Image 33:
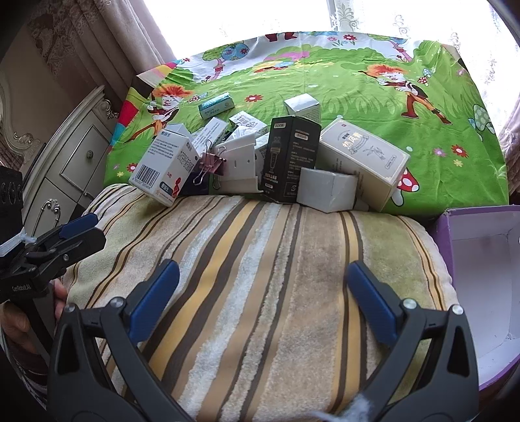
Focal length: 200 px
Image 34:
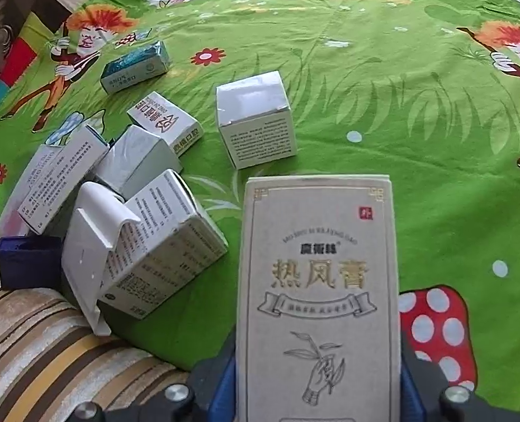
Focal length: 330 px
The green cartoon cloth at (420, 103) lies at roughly 20.9 cm from the camera.
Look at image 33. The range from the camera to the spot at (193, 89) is 52.0 cm.
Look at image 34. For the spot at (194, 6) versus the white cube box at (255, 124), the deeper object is the spot at (194, 6).
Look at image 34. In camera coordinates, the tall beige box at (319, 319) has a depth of 9.2 cm.
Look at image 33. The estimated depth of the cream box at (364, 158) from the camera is 17.2 cm.
